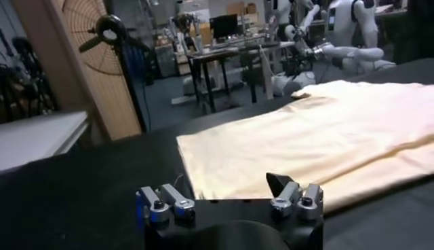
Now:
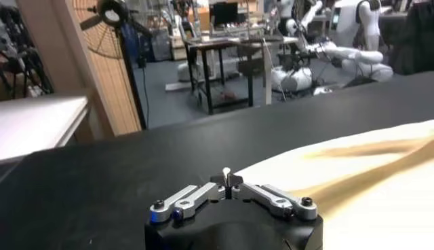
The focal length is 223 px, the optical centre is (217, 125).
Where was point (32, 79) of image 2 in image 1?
[45, 103]
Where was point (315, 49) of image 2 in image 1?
[313, 51]
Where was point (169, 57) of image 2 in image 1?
[175, 73]
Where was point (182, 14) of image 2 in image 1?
[184, 30]
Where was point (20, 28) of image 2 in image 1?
[33, 56]
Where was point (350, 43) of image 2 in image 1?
[349, 43]
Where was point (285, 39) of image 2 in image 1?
[281, 43]
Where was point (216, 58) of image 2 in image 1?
[219, 69]
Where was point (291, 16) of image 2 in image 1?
[289, 22]
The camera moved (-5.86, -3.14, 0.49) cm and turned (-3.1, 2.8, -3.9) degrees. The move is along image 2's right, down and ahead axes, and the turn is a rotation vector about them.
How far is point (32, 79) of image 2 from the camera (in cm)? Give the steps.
Match in image 1: (45, 103)
Lens distortion: small
Corrected for the turn = (45, 103) rotated by (3.1, -2.8, 3.9) degrees = (28, 77)
Disparity in x = 28 - 32 = -4 px, too small to triangulate
Estimated depth ≈ 291.5 cm
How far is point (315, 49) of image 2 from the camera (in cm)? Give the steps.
Match in image 1: (313, 51)
Lens distortion: small
Corrected for the turn = (313, 51) rotated by (3.1, -2.8, 3.9) degrees = (307, 45)
Disparity in x = 307 - 315 = -8 px, too small to triangulate
Estimated depth ≈ 159.1 cm
